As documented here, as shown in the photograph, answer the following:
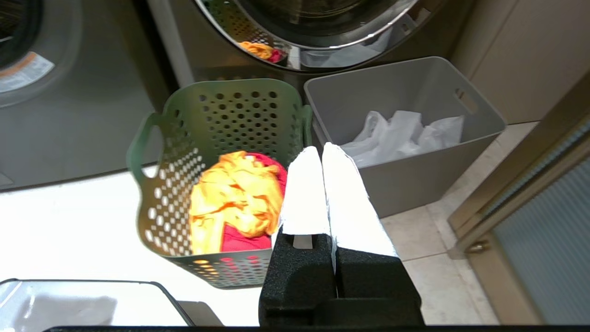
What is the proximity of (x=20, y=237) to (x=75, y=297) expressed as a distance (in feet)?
1.57

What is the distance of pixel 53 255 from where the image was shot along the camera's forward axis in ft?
2.38

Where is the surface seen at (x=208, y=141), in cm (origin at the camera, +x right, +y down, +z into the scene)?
(-22.2, -6.2, 74.4)

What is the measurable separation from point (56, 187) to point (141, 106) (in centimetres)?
39.1

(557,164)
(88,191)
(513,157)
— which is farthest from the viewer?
(88,191)

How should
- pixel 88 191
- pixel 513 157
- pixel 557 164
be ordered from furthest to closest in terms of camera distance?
1. pixel 88 191
2. pixel 513 157
3. pixel 557 164

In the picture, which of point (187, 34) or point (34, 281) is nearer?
point (34, 281)

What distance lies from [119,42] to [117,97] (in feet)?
0.46

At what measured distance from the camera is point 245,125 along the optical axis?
74.0 cm

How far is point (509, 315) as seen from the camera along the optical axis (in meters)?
0.62

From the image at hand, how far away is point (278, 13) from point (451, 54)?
484mm

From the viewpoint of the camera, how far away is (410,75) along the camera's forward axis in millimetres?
742

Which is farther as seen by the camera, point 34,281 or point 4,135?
point 4,135

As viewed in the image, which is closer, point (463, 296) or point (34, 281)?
point (34, 281)

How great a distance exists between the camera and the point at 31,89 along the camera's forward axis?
0.62 metres

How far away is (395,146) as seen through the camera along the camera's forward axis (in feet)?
2.20

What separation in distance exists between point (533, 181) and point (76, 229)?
1.00 metres

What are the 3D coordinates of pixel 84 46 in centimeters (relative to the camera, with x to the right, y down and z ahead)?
(-41.4, -23.2, 57.2)

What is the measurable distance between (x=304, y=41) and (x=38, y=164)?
2.442 feet

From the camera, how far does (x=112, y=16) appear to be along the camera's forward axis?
1.802 feet

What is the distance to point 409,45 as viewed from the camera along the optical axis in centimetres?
68.6

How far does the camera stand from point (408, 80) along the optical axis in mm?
754

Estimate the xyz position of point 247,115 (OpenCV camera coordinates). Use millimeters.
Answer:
(-118, -121, 718)
